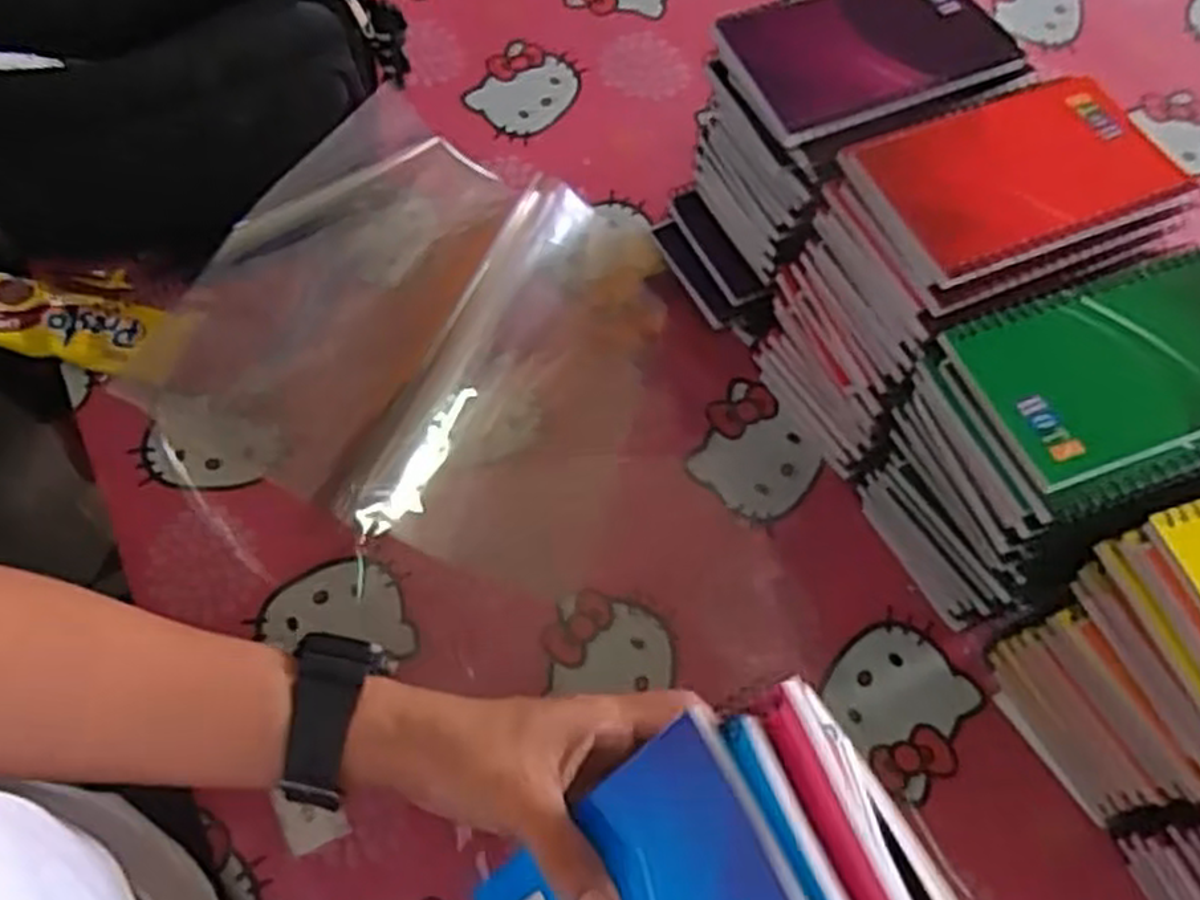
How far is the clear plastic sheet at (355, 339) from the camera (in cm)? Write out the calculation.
Edge pixels: (173, 304), (602, 523)
Real span ≈ 28.8 cm
Span in pixels = √((602 - 173)² + (523 - 304)²) = 482 px
Focal length ≈ 950 px
Distance from the camera = focal length × real span / span in pixels = 950 × 28.8 / 482 = 56.8 cm
